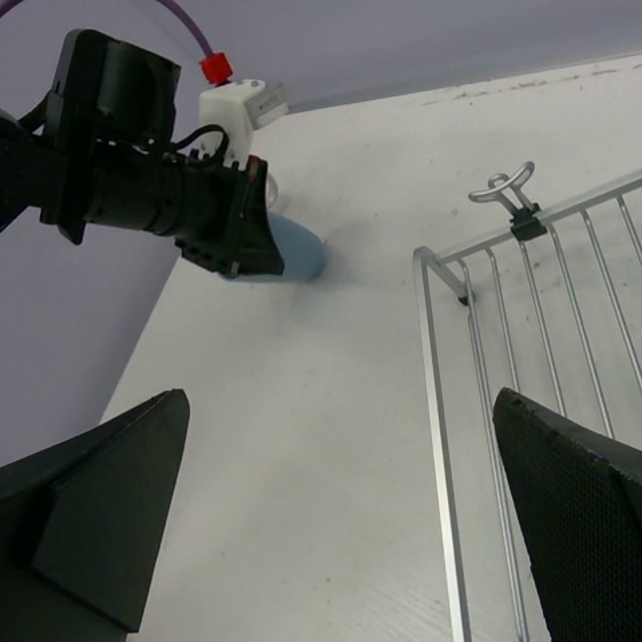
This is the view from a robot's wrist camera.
the dish rack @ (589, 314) from gripper fingertips = 11.9 inches
